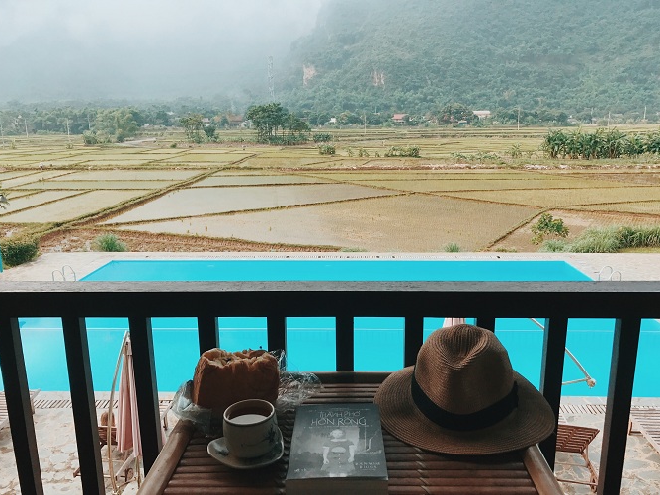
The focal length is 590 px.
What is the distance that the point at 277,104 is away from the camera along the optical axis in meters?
13.9

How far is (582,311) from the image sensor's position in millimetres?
772

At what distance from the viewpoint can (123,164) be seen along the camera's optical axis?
43.0 feet

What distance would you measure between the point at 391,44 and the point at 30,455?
14.2 meters

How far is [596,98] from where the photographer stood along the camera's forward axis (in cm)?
1277

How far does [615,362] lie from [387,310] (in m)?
0.32

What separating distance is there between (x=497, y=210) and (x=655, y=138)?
3.73m

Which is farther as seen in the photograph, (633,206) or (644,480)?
(633,206)

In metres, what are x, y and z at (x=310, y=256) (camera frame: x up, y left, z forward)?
(-0.16, 0.34, 10.30)

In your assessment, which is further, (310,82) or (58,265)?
(310,82)

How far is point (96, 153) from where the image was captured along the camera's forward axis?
1336cm

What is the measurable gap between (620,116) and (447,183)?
13.2 feet

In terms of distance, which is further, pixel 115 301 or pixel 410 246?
pixel 410 246

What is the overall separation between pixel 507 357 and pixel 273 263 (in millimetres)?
9567

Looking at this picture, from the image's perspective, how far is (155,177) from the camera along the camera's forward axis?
509 inches

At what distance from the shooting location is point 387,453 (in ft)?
2.15

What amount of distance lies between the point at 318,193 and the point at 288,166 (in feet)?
3.97

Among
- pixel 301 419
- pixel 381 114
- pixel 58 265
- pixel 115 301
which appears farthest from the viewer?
pixel 381 114

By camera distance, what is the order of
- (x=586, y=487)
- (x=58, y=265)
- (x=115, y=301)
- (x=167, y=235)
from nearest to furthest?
(x=115, y=301), (x=586, y=487), (x=58, y=265), (x=167, y=235)

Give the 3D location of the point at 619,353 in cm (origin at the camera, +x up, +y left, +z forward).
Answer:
(-14, -40, 80)

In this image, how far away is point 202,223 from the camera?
11783 millimetres

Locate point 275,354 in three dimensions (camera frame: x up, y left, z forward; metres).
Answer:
(-0.14, 0.07, 0.78)

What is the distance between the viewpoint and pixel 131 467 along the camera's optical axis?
10.3 feet
